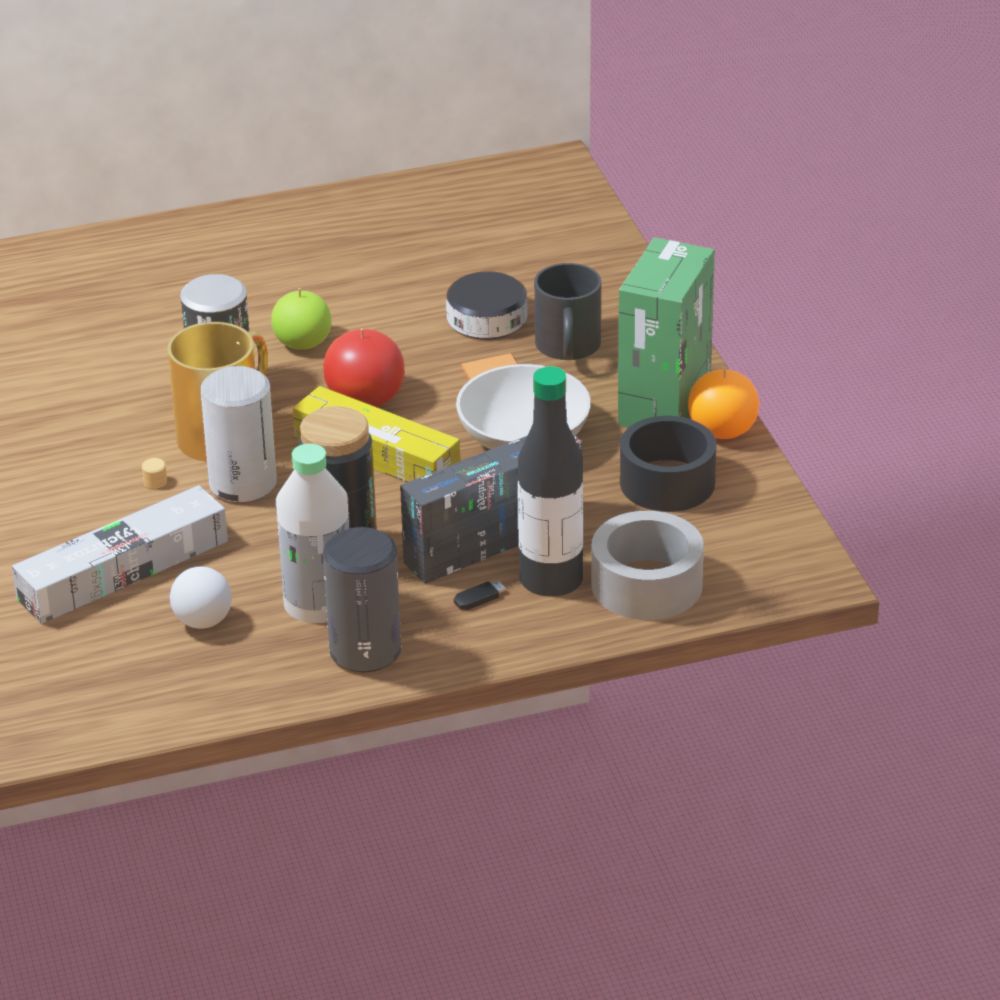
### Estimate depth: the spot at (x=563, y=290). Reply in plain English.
Somewhere near 326 centimeters.

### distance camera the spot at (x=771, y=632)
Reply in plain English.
Its depth is about 289 centimeters.

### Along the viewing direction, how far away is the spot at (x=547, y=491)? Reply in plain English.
285 centimeters or so.

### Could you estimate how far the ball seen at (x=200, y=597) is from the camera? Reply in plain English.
Somewhere near 285 centimeters.

